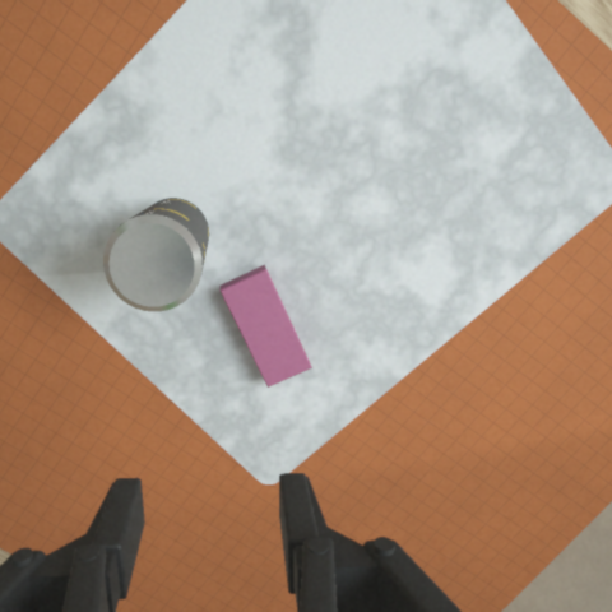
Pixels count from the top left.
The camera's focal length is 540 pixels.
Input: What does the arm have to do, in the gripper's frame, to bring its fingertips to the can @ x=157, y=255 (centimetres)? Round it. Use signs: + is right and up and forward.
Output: [-3, +4, +15]
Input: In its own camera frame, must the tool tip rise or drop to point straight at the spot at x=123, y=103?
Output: up
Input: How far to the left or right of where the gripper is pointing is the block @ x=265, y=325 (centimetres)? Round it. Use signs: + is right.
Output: +3
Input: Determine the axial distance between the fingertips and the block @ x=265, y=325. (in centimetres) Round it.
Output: 26
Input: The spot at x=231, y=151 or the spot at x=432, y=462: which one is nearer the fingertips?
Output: spot at x=231, y=151
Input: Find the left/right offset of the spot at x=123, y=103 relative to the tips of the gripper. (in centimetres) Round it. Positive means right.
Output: -7
